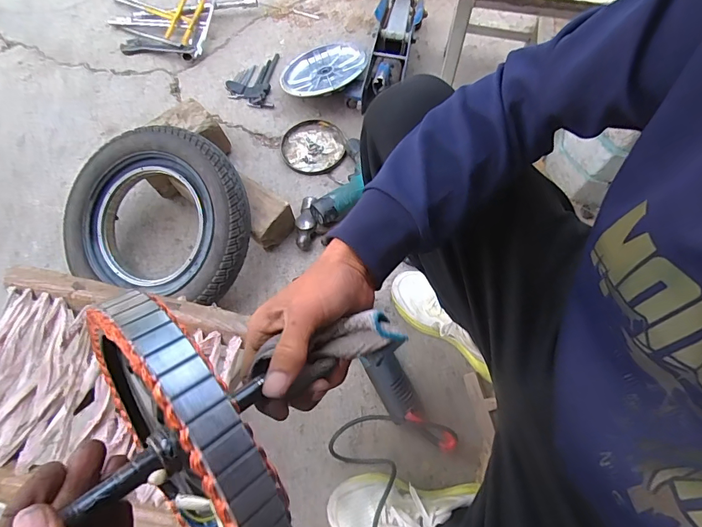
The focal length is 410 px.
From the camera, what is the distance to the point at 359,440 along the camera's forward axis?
0.69 meters

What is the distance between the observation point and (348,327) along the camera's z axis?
315 mm

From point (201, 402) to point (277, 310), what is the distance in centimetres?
12.6

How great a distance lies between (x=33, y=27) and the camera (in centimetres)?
105.2

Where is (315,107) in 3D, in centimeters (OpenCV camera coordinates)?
(-8.2, -36.0, 92.5)

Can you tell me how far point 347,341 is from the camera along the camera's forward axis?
1.021 feet

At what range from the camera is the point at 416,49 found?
1013 mm

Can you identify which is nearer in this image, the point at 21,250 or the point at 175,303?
the point at 175,303

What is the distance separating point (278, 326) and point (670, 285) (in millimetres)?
248

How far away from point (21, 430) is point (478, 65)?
1083mm

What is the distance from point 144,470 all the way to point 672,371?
31.6 centimetres

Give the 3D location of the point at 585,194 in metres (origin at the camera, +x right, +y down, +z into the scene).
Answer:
(0.465, -0.139, 0.816)

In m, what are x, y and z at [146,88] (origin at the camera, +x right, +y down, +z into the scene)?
(-0.504, -0.431, 0.978)

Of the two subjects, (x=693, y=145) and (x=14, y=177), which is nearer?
(x=693, y=145)

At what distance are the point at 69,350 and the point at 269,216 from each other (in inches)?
14.84

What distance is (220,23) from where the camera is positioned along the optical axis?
3.443 feet

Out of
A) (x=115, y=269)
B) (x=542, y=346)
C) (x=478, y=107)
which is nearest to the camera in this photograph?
(x=478, y=107)

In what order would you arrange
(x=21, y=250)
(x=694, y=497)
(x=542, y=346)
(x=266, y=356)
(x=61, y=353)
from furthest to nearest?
1. (x=21, y=250)
2. (x=61, y=353)
3. (x=542, y=346)
4. (x=266, y=356)
5. (x=694, y=497)

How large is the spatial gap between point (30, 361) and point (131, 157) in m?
0.39

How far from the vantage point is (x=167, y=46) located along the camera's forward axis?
1.00 metres

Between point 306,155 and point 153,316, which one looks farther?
point 306,155

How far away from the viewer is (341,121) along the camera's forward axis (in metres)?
0.93

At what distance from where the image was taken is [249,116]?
0.95m
